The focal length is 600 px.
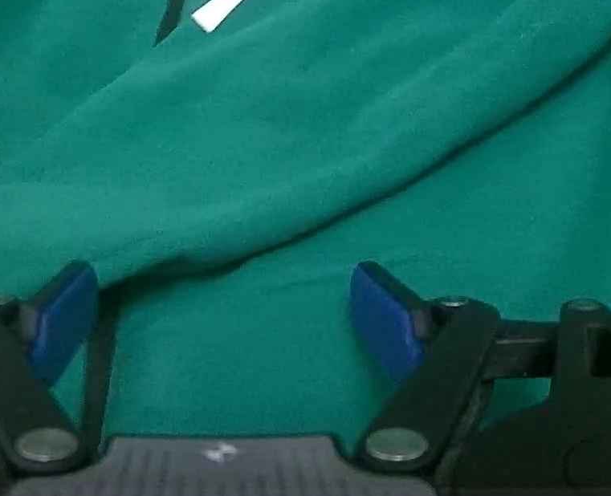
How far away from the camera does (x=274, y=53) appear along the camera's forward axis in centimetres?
25.5

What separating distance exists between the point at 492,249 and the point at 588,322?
10.6 cm

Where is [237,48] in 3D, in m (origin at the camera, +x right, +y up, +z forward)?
(-0.031, 0.092, 0.263)

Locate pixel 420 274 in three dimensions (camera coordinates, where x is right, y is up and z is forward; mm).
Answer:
(37, -9, 192)

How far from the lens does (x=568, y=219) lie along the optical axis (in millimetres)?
189

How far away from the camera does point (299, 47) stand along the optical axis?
25.4 cm

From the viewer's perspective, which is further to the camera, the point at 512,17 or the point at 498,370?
the point at 512,17

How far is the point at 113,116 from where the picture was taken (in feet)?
0.861

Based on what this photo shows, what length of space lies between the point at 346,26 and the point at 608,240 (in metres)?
0.149

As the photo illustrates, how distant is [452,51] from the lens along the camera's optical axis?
0.223 meters

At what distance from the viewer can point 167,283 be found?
0.210 m

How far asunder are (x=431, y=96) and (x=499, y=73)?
28 mm

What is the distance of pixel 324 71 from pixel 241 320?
0.373 ft

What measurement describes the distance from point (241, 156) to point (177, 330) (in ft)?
0.245

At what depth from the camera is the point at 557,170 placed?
20.1cm

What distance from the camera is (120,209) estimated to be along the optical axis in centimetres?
22.6

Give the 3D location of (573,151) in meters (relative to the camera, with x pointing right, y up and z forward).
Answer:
(0.100, 0.031, 0.202)

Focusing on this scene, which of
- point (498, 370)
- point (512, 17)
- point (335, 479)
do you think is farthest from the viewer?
point (512, 17)

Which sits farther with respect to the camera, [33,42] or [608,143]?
[33,42]

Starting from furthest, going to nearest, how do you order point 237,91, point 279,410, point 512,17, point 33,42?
1. point 33,42
2. point 237,91
3. point 512,17
4. point 279,410

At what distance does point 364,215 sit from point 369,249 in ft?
0.044

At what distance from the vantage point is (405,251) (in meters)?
0.197

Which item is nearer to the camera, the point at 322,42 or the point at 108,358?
the point at 108,358
